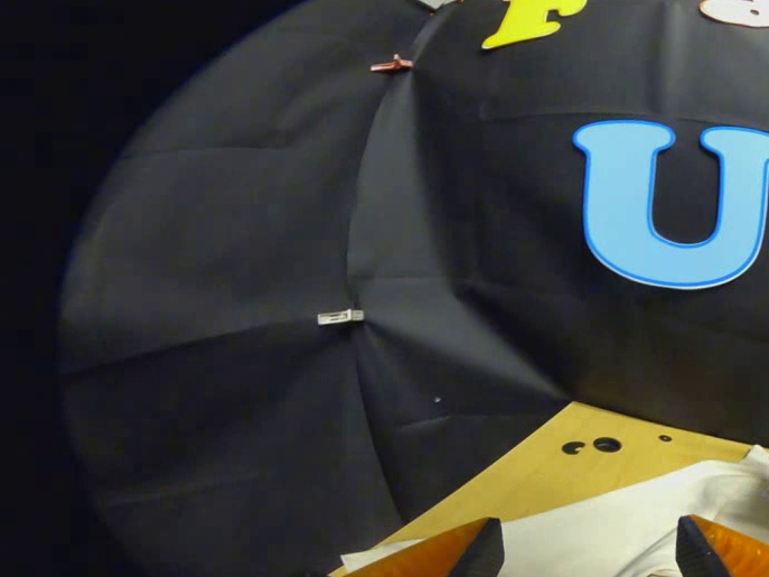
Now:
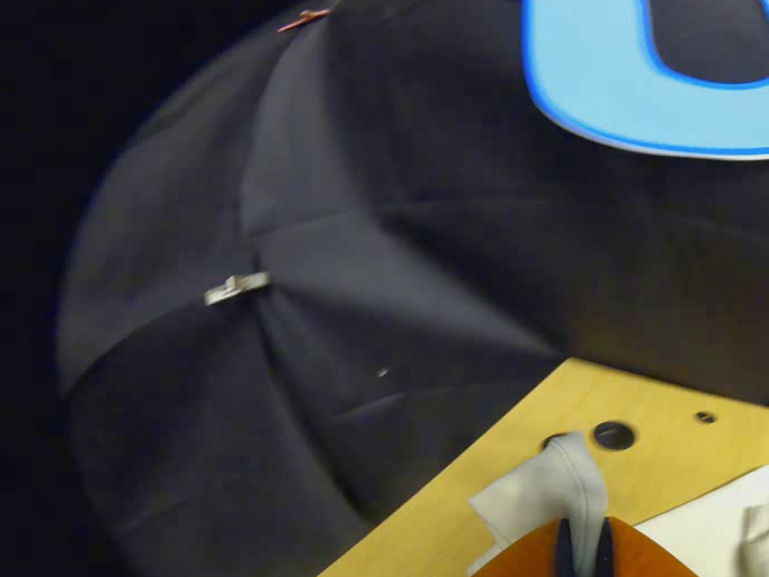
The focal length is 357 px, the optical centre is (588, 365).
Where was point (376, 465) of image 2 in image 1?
[414, 471]
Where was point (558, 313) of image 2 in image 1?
[571, 370]
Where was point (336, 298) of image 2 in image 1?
[415, 340]
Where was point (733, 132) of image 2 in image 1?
[685, 277]
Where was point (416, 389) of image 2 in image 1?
[459, 415]
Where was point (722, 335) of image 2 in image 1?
[673, 385]
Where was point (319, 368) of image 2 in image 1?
[389, 389]
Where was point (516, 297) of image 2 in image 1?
[547, 357]
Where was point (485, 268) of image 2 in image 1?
[530, 336]
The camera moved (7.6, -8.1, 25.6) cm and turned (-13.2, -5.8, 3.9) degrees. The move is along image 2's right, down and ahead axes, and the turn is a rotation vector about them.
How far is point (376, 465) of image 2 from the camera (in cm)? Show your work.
Match in image 1: (414, 471)
Lens distortion: too large to triangulate
Estimated depth ≈ 54.0 cm
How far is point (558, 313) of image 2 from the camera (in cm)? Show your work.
Match in image 1: (571, 370)
Lens distortion: too large to triangulate
Estimated depth ≈ 44.8 cm
